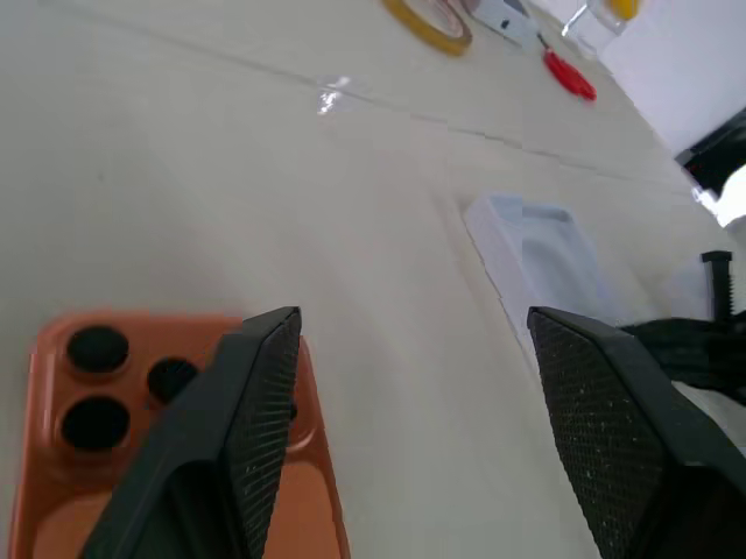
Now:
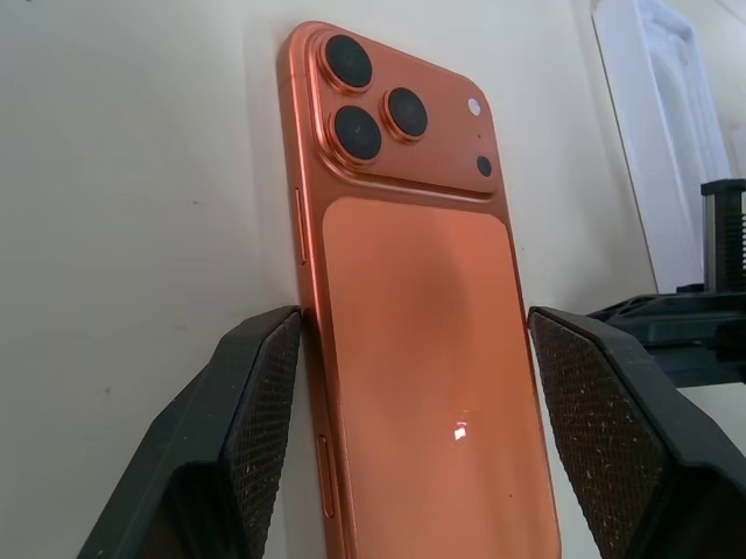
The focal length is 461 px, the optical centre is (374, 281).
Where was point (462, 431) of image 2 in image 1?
out of view
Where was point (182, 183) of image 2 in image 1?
out of view
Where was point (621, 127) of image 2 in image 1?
[515, 317]
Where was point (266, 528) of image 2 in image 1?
on the gripper
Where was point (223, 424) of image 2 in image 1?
on the gripper
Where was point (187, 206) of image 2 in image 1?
out of view
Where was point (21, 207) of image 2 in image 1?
out of view
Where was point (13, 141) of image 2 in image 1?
out of view
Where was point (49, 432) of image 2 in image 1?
out of view
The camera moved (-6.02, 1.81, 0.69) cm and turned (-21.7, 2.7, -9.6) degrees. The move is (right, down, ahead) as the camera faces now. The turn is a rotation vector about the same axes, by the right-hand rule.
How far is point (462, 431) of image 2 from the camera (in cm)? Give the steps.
In image 1: out of view, so can't triangulate
Depth ≈ 11.6 cm
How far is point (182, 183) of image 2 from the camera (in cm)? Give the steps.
In image 1: out of view, so can't triangulate
Depth ≈ 9.4 cm
